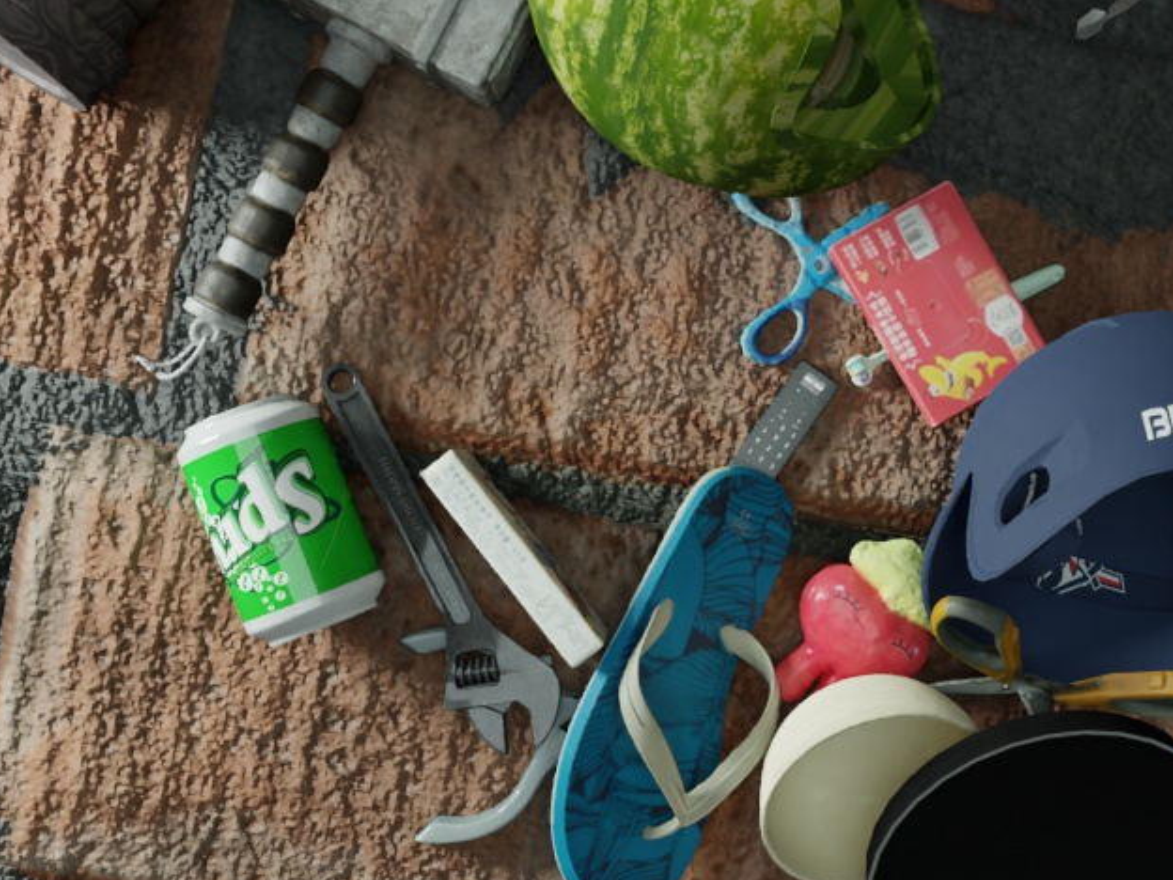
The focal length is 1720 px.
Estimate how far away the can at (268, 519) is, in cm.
105.0
